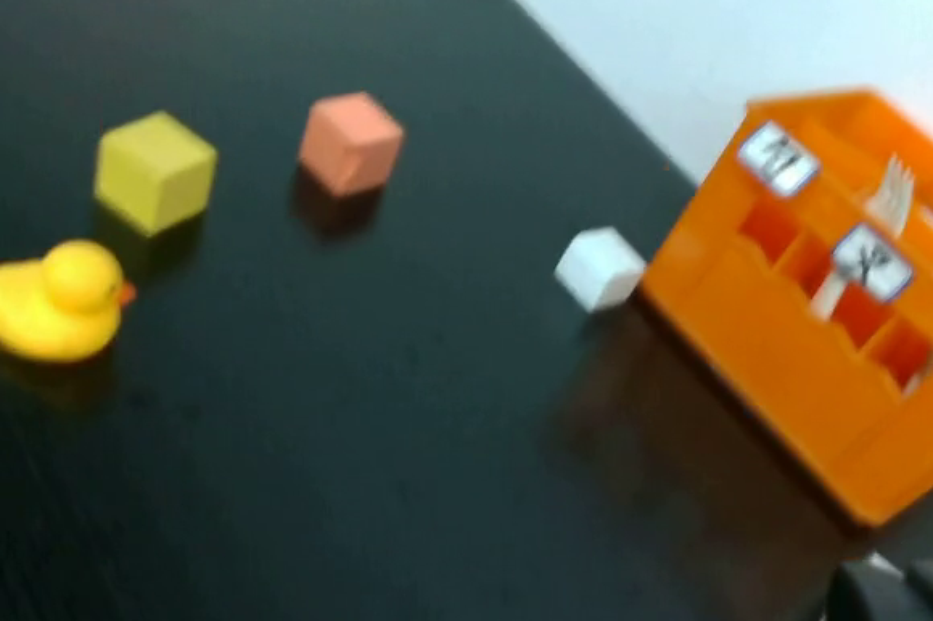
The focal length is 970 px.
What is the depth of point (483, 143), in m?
0.616
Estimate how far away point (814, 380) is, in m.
0.528
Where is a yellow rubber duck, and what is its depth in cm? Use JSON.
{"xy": [63, 300], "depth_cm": 37.4}
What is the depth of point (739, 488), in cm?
50.5
